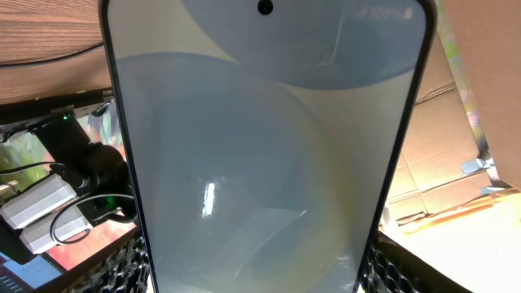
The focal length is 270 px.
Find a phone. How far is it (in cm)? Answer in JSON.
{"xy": [266, 85], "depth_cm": 6.6}
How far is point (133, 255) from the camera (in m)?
0.078
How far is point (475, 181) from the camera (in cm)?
89.8
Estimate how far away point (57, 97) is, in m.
0.434
